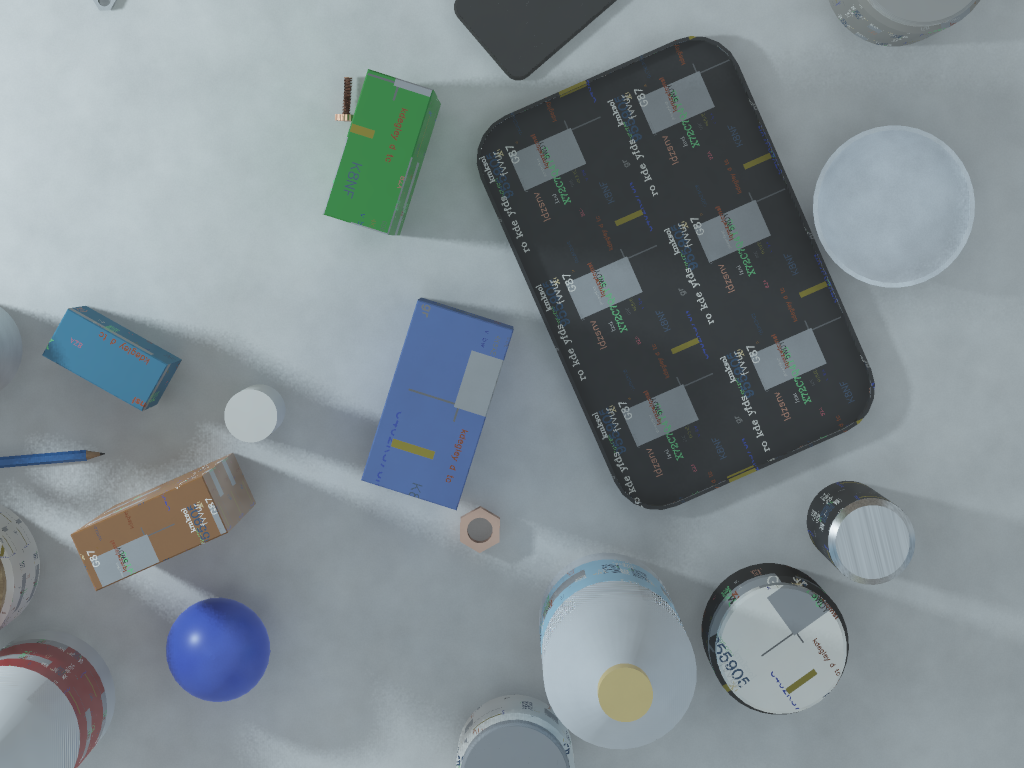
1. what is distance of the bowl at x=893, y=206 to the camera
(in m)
It's roughly 1.85 m from the lens.
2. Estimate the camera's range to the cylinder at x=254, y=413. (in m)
I'd estimate 1.79 m.
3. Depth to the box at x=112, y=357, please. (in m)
About 1.78 m from the camera.
